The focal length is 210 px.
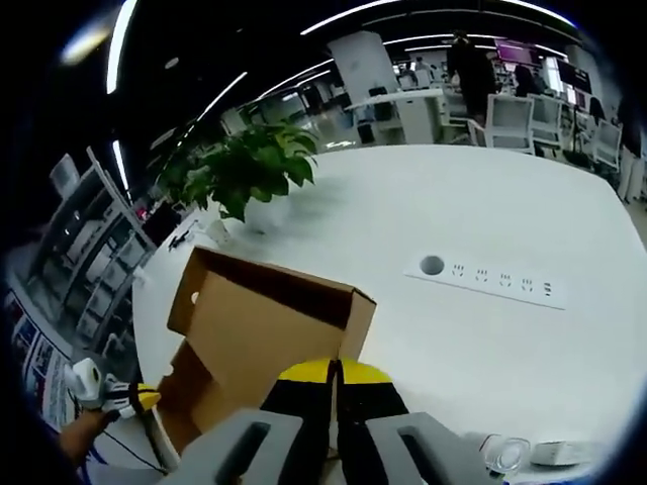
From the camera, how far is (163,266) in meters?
0.83

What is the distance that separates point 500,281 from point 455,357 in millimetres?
143

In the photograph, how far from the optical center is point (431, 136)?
2305 millimetres

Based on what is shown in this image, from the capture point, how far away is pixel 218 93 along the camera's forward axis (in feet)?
12.08

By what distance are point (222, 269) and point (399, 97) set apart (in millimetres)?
3037

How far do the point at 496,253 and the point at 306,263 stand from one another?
37.1 centimetres

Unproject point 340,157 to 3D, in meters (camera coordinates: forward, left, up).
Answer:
(0.862, -0.030, 0.446)

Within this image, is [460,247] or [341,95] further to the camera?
[341,95]

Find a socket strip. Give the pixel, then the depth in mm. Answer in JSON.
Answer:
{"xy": [489, 281], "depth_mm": 266}

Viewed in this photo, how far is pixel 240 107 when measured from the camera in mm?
4360

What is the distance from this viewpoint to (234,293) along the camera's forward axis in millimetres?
241

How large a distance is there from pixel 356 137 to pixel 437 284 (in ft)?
13.34

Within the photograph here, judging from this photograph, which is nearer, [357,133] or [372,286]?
[372,286]

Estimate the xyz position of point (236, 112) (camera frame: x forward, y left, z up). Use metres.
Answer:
(4.398, 2.662, 4.008)

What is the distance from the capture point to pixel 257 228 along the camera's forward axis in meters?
0.61

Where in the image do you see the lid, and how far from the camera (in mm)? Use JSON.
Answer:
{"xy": [263, 333], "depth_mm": 193}

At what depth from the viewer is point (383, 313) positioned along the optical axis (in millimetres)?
305

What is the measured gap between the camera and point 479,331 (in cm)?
22.6
